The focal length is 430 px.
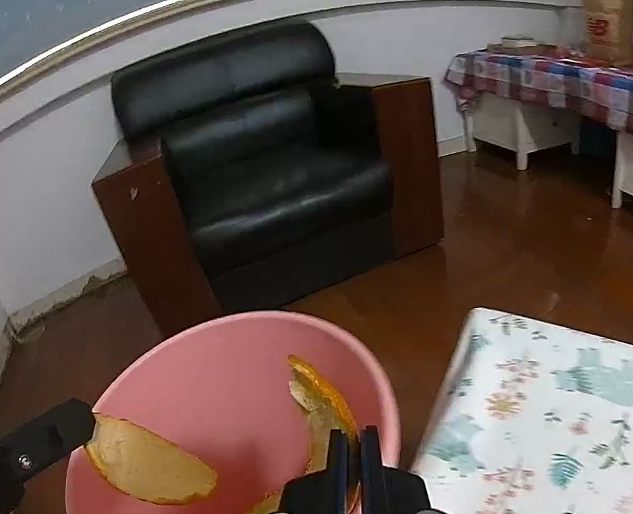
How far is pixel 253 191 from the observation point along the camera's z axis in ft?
3.695

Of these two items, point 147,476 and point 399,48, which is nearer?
point 147,476

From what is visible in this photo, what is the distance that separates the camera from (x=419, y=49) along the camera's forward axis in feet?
5.800

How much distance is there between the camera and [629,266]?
1.051 m

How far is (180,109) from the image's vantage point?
53.33 inches

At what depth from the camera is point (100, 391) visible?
110.9 cm

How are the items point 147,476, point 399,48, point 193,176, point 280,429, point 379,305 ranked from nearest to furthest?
1. point 147,476
2. point 280,429
3. point 379,305
4. point 193,176
5. point 399,48

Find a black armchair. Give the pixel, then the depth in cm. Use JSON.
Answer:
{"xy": [274, 162], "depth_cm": 129.1}

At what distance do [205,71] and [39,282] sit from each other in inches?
44.34

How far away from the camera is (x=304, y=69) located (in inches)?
56.83

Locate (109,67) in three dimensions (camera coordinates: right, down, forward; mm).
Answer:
(-772, -737, 1340)

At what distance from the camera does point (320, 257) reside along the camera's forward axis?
3.874 feet

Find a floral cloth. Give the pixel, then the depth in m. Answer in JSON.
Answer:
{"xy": [597, 418], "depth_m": 0.209}

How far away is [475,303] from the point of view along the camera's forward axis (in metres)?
1.072

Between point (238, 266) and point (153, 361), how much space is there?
2.595ft

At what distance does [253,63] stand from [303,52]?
0.185m

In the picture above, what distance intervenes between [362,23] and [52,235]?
5.107 feet

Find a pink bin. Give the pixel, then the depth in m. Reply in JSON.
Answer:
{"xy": [218, 390], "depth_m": 0.336}

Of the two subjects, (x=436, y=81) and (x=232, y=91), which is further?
(x=436, y=81)

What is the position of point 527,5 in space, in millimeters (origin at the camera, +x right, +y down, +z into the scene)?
(1065, -1421, 1793)
